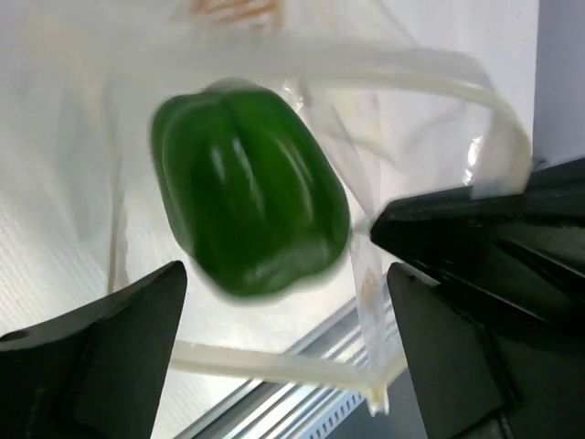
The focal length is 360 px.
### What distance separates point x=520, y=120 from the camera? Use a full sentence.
Point x=520, y=120 appears at a camera distance of 0.590 metres.

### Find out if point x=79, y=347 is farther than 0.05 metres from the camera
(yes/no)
Yes

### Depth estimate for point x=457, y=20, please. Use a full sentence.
From the lens, point x=457, y=20 is about 0.432 metres away.

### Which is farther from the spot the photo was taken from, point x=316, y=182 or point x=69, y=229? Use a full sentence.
Of point x=316, y=182 and point x=69, y=229, the camera is farther from point x=69, y=229.

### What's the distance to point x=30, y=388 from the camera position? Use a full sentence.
By my estimate, point x=30, y=388 is 0.060 metres from the camera.

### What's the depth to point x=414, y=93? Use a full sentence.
In camera coordinates, point x=414, y=93 has a depth of 0.418 metres.

